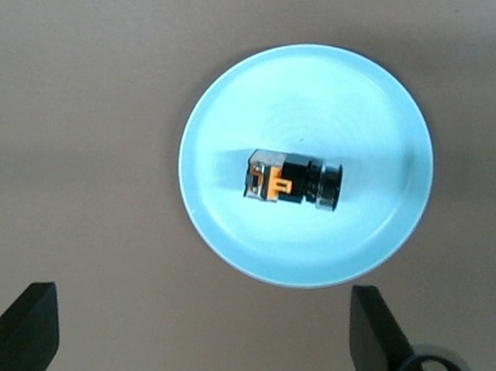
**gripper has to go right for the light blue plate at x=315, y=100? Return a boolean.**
True

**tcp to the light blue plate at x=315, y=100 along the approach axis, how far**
21.2 centimeters.

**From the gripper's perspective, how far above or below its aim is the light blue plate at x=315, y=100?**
6.2 centimeters up.

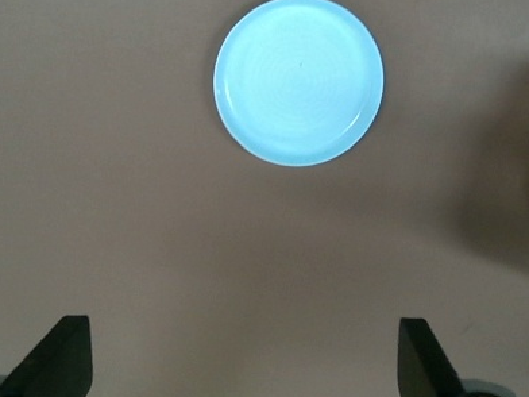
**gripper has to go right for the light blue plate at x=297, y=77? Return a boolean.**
True

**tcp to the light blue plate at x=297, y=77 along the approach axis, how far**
43.1 centimeters.

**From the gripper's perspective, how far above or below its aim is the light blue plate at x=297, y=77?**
10.6 centimeters up.

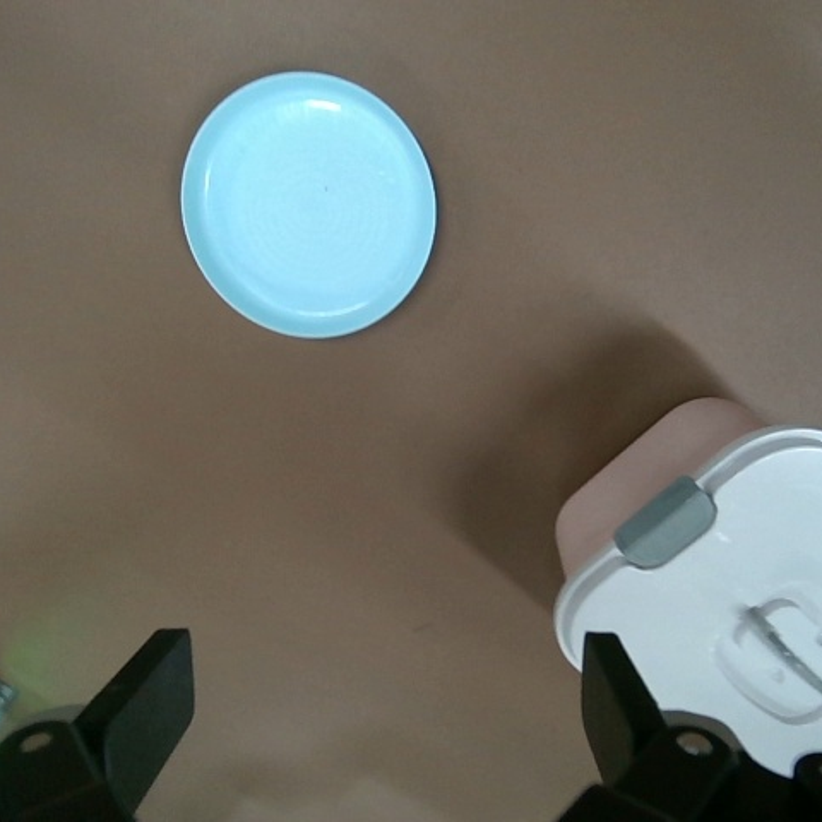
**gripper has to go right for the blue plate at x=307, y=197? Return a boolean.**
False

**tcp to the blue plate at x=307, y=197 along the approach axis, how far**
34.7 centimeters.

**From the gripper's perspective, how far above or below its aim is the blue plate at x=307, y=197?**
19.7 centimeters up.

